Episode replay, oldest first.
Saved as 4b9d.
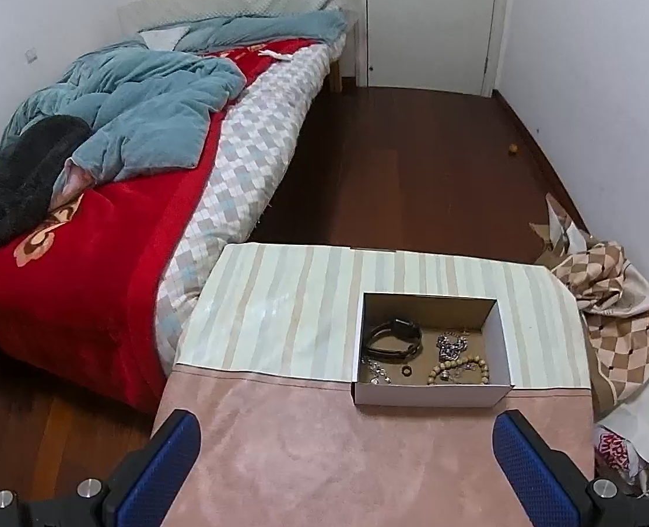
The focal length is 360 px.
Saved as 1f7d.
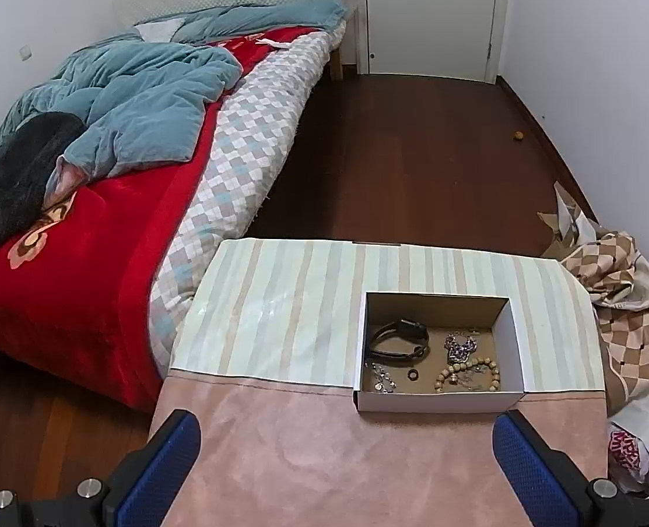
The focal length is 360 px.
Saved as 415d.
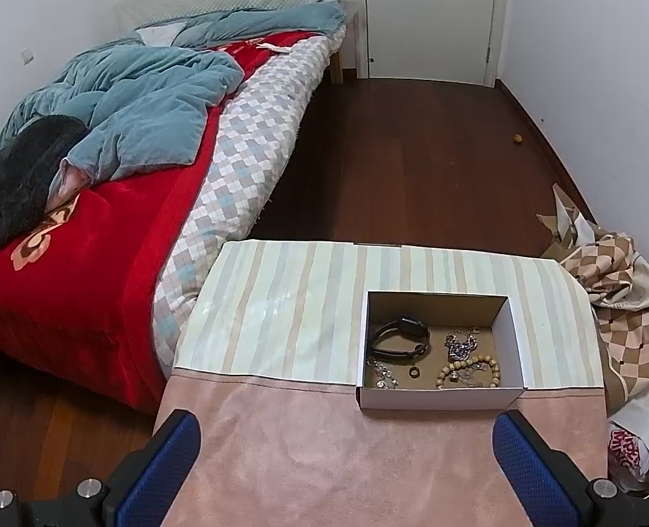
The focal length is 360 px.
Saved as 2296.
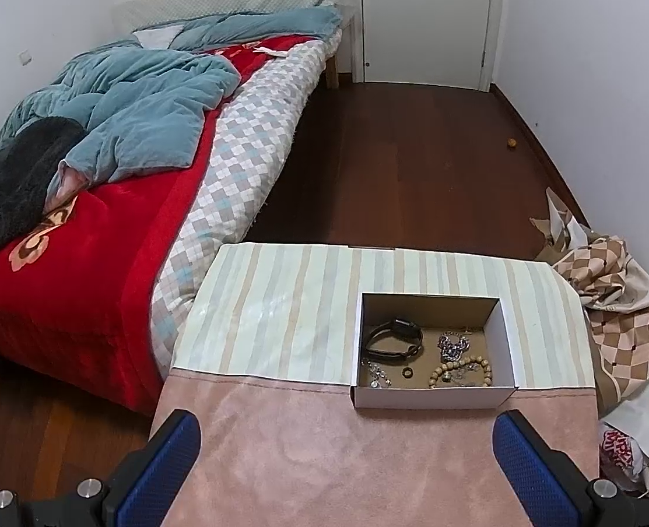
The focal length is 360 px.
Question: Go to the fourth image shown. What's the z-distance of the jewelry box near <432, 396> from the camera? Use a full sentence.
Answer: Relative to the camera, the jewelry box near <432, 396> sits at a depth of 346mm.

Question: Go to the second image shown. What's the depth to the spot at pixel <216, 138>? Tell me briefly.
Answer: The depth of the spot at pixel <216, 138> is 736mm.

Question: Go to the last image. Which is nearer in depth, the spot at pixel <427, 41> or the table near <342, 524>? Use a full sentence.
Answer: From the camera's viewpoint, the closer of the spot at pixel <427, 41> and the table near <342, 524> is the table near <342, 524>.

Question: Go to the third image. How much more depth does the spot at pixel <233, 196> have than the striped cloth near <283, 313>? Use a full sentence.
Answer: The depth gap between the striped cloth near <283, 313> and the farther spot at pixel <233, 196> is 175mm.

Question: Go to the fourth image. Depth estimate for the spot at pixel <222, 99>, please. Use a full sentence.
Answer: Looking through the camera, the spot at pixel <222, 99> is about 890mm away.

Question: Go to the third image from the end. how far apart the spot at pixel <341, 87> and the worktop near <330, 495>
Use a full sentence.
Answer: Taking depth into account, the spot at pixel <341, 87> and the worktop near <330, 495> are 2155mm apart.

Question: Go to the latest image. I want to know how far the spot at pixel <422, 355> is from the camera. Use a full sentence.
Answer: The distance between the lens and the spot at pixel <422, 355> is 427mm.

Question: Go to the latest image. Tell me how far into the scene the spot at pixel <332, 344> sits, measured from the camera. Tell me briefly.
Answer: The spot at pixel <332, 344> is at a depth of 450mm.

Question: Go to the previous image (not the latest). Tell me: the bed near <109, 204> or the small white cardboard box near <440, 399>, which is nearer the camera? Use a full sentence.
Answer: Looking at the bed near <109, 204> and the small white cardboard box near <440, 399>, what sits nearer the lens is the small white cardboard box.

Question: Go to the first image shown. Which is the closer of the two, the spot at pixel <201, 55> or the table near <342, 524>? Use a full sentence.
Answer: Between the spot at pixel <201, 55> and the table near <342, 524>, the one that comes first in depth is the table near <342, 524>.

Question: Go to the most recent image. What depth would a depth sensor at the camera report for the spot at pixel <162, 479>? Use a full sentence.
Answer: In camera coordinates, the spot at pixel <162, 479> has a depth of 77mm.

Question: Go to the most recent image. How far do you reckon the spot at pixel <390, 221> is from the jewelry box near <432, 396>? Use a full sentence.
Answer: Measured point to point, the spot at pixel <390, 221> and the jewelry box near <432, 396> are 957mm apart.

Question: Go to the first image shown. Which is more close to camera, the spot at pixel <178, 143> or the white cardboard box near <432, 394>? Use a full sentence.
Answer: Between the spot at pixel <178, 143> and the white cardboard box near <432, 394>, the lens is nearest to the white cardboard box near <432, 394>.

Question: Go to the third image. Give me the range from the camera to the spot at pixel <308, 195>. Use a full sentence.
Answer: The spot at pixel <308, 195> has a depth from the camera of 1349mm.

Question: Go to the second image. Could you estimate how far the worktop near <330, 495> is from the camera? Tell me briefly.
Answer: Measured from the camera, the worktop near <330, 495> is 317mm away.

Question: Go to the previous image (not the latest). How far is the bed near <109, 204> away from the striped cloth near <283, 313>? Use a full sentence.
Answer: distance from the bed near <109, 204> to the striped cloth near <283, 313> is roughly 448mm

